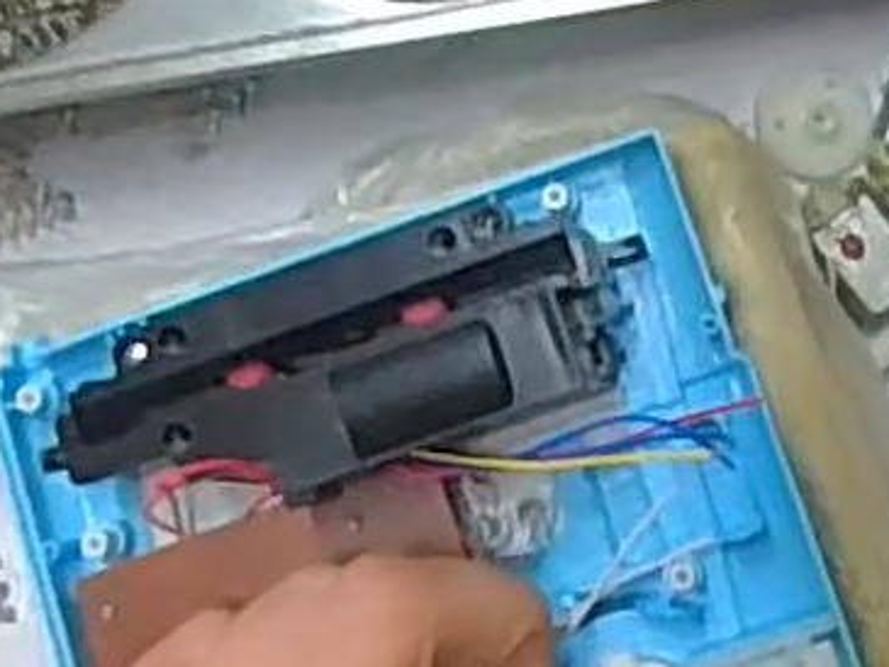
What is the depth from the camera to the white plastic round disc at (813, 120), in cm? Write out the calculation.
Opposite edges: (753, 125), (872, 125)
Real size parallel to the image plane: about 2.4 cm
Size in pixels = 872 - 753 = 119 px
Focal length: about 1600 px
Depth = focal length * real size / size in pixels = 1600 * 2.4 / 119 = 32.3 cm
